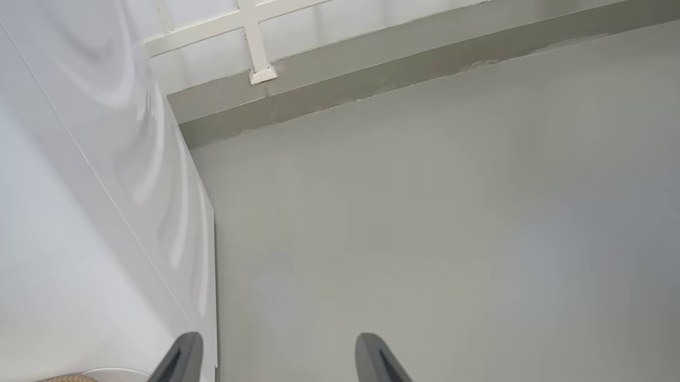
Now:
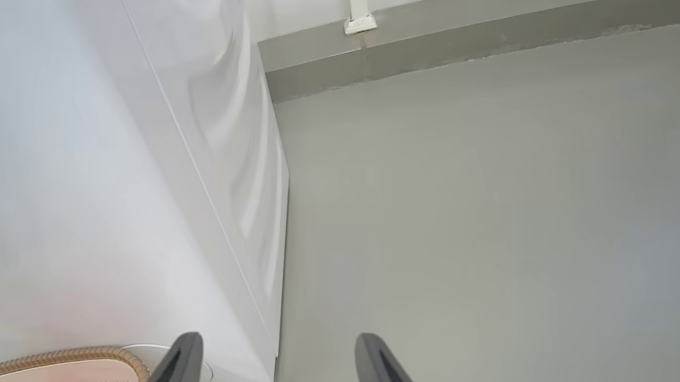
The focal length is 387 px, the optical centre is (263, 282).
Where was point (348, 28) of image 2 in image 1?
[253, 79]
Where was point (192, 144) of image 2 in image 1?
[121, 205]
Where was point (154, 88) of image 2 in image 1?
[87, 171]
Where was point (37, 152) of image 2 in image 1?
[3, 225]
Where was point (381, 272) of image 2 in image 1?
[297, 285]
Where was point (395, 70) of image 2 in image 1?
[298, 112]
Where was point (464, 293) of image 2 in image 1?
[361, 293]
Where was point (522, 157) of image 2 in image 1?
[400, 178]
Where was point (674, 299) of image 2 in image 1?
[511, 278]
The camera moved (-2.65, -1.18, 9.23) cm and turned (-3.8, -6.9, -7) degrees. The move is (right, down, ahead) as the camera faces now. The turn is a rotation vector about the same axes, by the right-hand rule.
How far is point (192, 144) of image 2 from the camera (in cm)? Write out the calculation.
In image 1: (121, 205)
Lens distortion: small
Without the rotation = (121, 205) rotated by (3.8, 6.9, 7) degrees = (182, 167)
Shift in y = 167 - 144 = 23 px
Pixels from centre = 167 - 282 = -115 px
Depth = (focal length * move down - pixels from centre * move ahead) / shift = (387 * (-1.18) - (-115) * 9.23) / 23 = (-456.66 - (-1061.45)) / 23 = 604.79 / 23 = 26.3 cm
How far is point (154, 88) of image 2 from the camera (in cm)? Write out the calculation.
In image 1: (87, 171)
Lens distortion: small
Without the rotation = (87, 171) rotated by (3.8, 6.9, 7) degrees = (153, 131)
Shift in y = 131 - 88 = 43 px
Pixels from centre = 131 - 282 = -151 px
Depth = (focal length * move down - pixels from centre * move ahead) / shift = (387 * (-1.18) - (-151) * 9.23) / 43 = (-456.66 - (-1393.73)) / 43 = 937.07 / 43 = 21.8 cm
